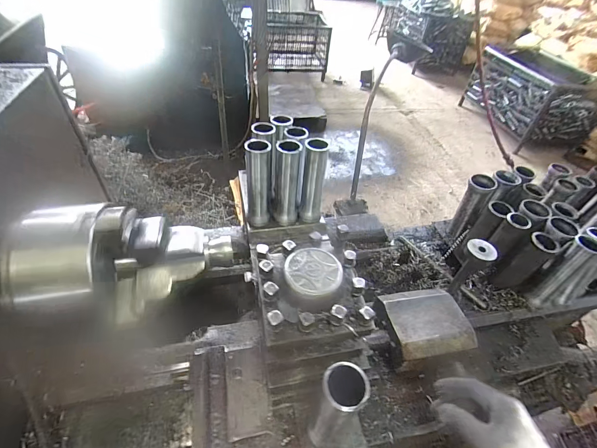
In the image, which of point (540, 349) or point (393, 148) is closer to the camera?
point (540, 349)

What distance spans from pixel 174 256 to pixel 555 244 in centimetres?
73.1

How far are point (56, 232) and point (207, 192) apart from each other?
1585 millimetres

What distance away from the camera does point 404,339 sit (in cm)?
49.6

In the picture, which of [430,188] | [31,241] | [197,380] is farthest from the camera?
[430,188]

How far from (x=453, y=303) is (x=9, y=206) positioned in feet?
2.766

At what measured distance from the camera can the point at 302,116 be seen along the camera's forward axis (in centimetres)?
262.4

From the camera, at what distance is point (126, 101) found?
2147mm

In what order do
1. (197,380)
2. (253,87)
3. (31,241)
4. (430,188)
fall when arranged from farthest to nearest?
(430,188)
(253,87)
(197,380)
(31,241)

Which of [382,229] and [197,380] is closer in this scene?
[197,380]

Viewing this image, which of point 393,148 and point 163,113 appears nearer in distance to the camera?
point 163,113

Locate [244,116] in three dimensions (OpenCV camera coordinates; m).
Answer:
(-0.391, -0.779, 2.235)

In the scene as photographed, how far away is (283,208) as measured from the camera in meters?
0.698

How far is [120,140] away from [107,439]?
142.1 cm

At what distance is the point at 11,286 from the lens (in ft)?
1.335

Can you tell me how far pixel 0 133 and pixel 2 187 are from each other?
0.317 ft

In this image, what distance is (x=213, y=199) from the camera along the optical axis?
1.931 m

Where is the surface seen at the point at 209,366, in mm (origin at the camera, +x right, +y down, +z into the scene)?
(-156, 250, 541)

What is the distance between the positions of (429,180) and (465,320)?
2.072 meters

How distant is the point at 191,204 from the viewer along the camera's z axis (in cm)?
180.6

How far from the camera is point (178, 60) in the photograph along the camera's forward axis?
7.000ft

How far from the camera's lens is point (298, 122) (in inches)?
104.53

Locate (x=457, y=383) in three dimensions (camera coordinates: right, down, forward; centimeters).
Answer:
(21.2, 21.2, 41.1)
